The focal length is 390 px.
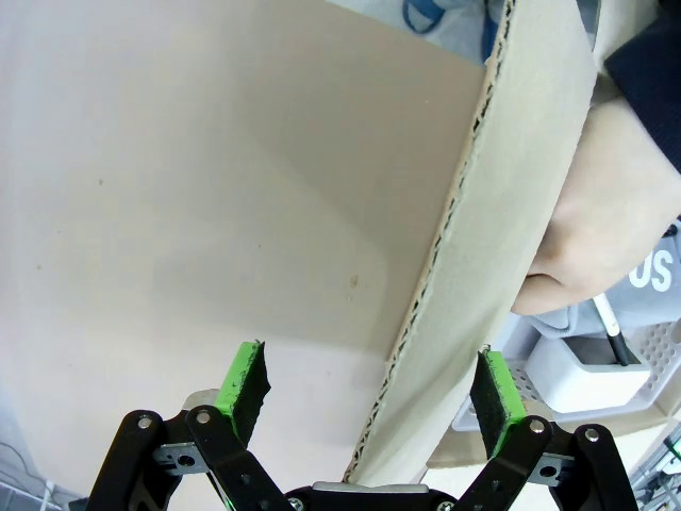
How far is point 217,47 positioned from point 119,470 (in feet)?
0.71

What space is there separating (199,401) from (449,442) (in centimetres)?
19.8

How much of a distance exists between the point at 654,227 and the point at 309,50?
0.21m

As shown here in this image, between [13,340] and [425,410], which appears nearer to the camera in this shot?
[425,410]

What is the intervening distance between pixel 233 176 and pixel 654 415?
19.16 inches

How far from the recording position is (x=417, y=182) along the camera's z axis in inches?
9.95

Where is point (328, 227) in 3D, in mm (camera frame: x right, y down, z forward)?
(-9, -23, 260)

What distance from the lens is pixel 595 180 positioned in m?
0.15

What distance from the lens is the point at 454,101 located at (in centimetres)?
23.0

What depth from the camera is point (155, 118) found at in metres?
0.21

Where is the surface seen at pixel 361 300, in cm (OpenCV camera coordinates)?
(1.5, 3.0, 29.0)

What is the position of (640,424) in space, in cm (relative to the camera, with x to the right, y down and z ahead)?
(32.0, 17.4, 29.8)

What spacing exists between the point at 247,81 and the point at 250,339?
18.8 cm

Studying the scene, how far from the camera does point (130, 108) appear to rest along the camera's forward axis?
8.04 inches

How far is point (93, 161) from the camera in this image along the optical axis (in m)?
0.21

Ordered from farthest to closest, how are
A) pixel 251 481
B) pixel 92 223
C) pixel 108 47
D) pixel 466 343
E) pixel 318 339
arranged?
pixel 318 339 > pixel 92 223 > pixel 108 47 > pixel 466 343 > pixel 251 481

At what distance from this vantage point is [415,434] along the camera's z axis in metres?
0.16

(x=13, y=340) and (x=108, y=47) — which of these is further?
(x=13, y=340)

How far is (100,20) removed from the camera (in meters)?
0.17

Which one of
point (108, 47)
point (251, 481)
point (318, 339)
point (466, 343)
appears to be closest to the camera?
point (251, 481)

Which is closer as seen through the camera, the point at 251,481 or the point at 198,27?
the point at 251,481

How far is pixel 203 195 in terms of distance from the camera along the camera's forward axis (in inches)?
9.34

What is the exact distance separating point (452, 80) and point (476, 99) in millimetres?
21
